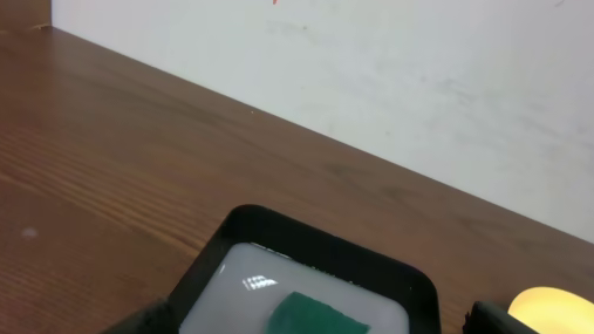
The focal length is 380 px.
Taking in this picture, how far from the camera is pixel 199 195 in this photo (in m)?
0.398

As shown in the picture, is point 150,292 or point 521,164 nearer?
point 150,292

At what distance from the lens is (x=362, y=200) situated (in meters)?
0.482

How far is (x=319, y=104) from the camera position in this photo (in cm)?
59.3

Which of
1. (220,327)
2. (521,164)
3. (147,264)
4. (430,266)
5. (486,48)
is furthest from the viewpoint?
(521,164)

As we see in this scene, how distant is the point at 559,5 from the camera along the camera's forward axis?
1.503 ft

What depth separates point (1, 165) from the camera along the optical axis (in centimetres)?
35.2

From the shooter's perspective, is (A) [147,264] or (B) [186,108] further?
(B) [186,108]

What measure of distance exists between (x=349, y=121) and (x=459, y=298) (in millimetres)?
311

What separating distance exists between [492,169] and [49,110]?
59.6cm

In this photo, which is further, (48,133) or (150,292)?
(48,133)

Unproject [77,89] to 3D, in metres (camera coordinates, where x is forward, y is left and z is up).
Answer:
(0.508, 0.279, 0.098)

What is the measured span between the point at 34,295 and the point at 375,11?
480 mm

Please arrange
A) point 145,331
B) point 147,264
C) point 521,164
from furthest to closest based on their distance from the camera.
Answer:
1. point 521,164
2. point 147,264
3. point 145,331

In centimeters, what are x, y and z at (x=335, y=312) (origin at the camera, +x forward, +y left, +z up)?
(27.1, -2.8, -10.6)

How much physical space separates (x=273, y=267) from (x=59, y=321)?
157 millimetres

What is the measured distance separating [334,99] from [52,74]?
382 mm

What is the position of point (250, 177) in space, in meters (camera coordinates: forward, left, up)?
(0.453, 0.054, -0.013)

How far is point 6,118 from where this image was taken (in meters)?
0.413

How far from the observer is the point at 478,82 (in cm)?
52.0

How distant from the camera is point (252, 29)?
56.8 centimetres

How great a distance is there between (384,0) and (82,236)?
44.3 centimetres

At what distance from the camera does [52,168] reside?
36.8cm
